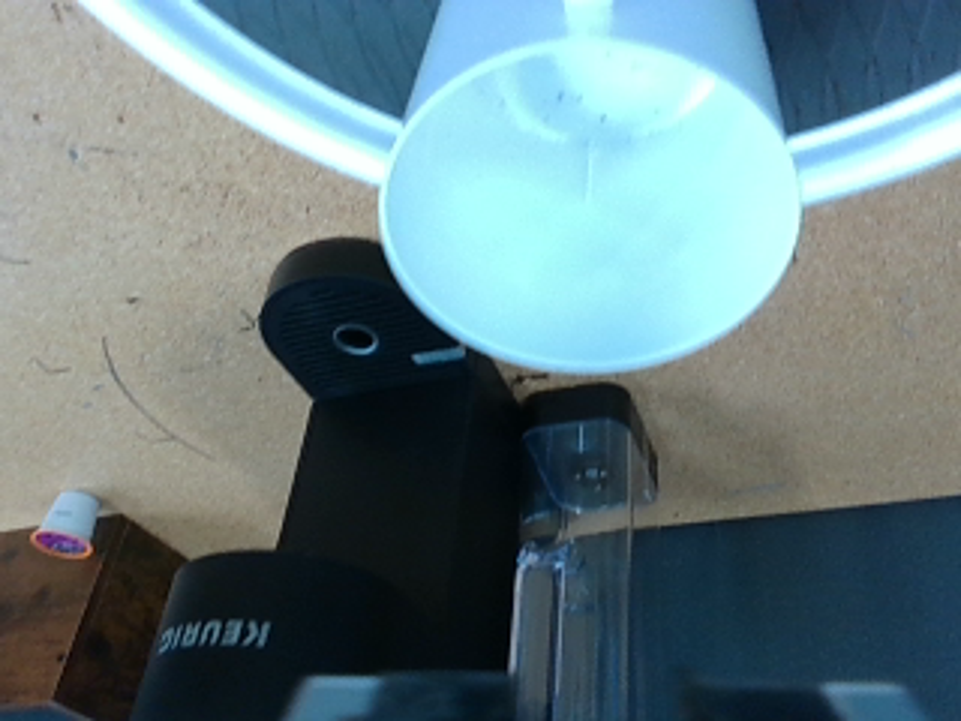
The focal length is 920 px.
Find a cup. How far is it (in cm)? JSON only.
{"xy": [593, 196], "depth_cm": 21.6}
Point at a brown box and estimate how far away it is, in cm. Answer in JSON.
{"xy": [79, 620], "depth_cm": 78.6}
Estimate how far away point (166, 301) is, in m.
0.598
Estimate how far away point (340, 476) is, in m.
0.569
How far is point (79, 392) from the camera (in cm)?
69.1
